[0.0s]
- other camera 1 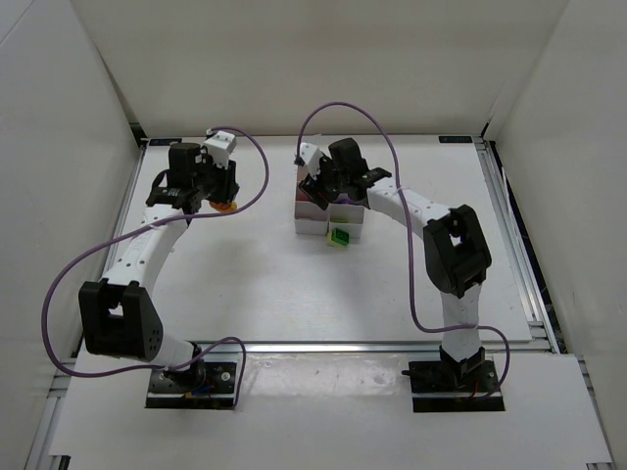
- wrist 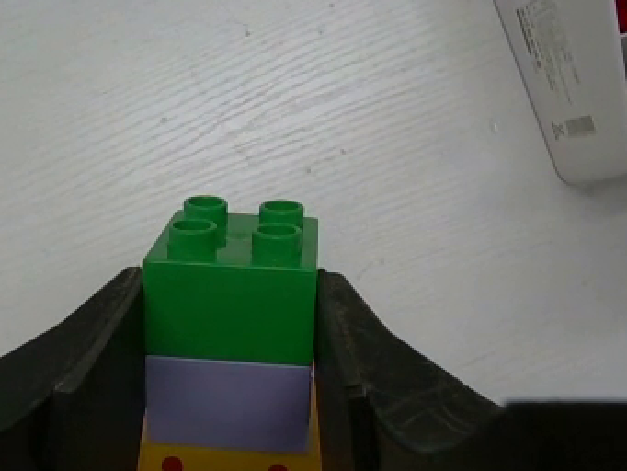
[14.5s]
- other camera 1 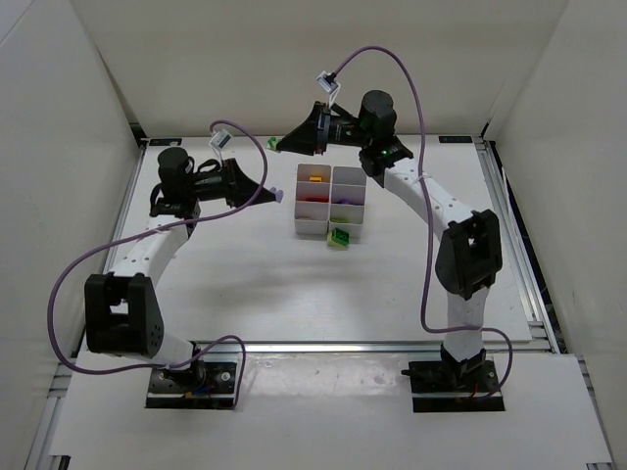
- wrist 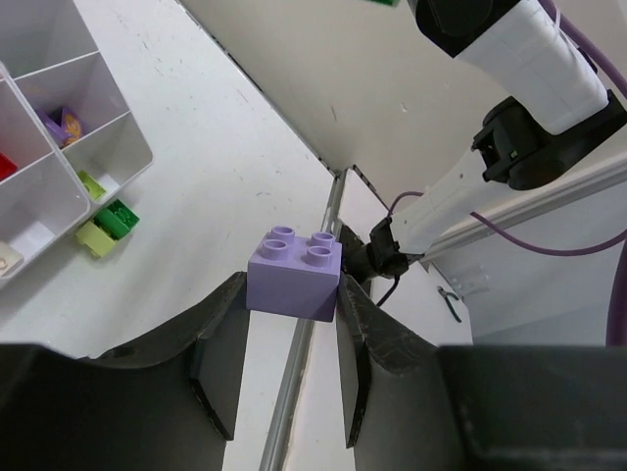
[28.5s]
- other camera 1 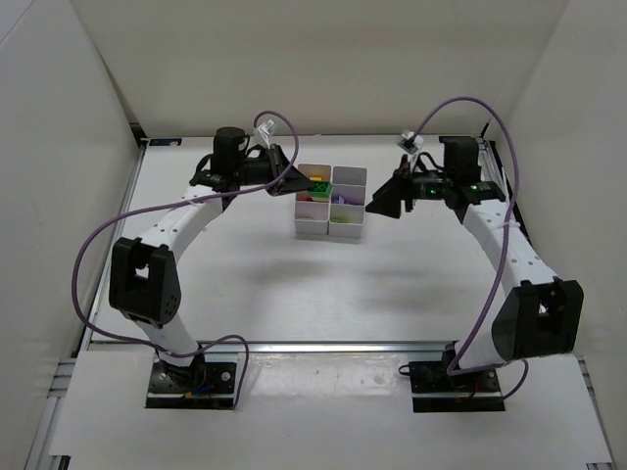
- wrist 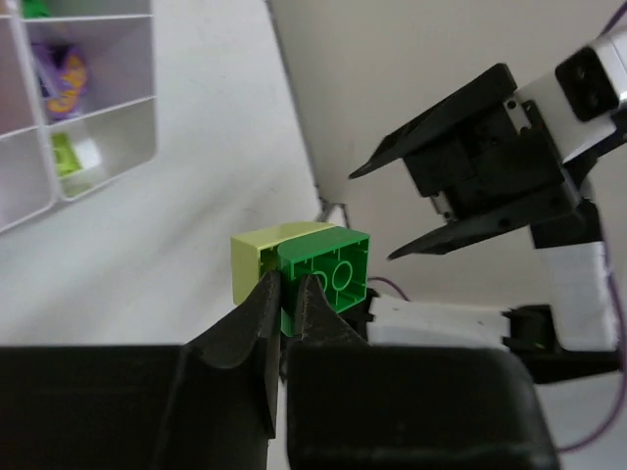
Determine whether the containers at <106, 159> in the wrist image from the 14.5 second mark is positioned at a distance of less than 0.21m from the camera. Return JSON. {"estimate": false}
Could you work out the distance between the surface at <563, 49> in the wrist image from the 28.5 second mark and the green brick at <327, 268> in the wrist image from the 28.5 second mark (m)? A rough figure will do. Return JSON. {"estimate_m": 0.64}
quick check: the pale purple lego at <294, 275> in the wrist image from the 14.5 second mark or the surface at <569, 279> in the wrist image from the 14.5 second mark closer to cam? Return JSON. {"estimate": "pale purple lego at <294, 275> in the wrist image from the 14.5 second mark"}
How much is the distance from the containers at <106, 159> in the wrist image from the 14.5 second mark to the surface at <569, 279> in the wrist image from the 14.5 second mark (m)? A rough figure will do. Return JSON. {"estimate_m": 1.17}
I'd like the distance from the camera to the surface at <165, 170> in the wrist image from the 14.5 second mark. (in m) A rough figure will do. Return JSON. {"estimate_m": 0.49}
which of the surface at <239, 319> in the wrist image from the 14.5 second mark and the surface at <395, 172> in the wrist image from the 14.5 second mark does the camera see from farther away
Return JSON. {"estimate": "surface at <395, 172> in the wrist image from the 14.5 second mark"}
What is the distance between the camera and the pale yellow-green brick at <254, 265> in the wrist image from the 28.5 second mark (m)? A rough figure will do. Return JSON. {"estimate_m": 0.15}
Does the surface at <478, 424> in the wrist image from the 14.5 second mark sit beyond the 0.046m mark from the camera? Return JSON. {"estimate": false}
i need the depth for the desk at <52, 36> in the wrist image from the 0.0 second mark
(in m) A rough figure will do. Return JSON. {"estimate_m": 0.34}
